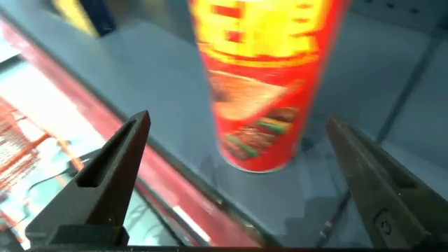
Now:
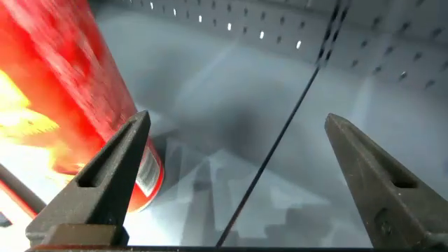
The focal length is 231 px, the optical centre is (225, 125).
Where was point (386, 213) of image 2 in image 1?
on the gripper
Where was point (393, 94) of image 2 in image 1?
out of view
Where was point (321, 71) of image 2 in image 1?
[437, 44]
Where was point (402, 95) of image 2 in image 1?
out of view
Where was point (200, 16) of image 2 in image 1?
out of view
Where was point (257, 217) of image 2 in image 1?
hidden
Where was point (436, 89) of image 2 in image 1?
out of view
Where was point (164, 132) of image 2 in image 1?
hidden
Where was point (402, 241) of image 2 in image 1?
on the gripper
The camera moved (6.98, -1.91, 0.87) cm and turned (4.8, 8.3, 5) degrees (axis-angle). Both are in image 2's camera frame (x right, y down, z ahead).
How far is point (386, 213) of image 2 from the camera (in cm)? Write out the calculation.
In image 1: it moves with the camera, so can't triangulate
Depth: about 7.9 cm
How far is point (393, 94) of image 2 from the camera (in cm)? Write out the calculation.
In image 1: out of view, so can't triangulate
Depth: about 25.7 cm
